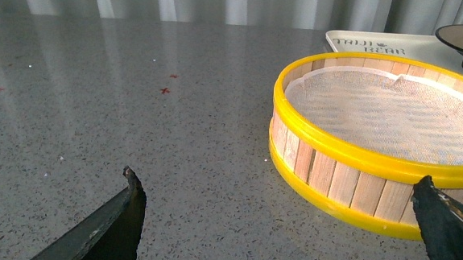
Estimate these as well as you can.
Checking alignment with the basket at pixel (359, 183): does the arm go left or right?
right
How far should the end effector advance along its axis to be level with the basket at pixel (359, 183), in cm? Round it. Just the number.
10
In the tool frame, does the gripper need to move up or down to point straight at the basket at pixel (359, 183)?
down
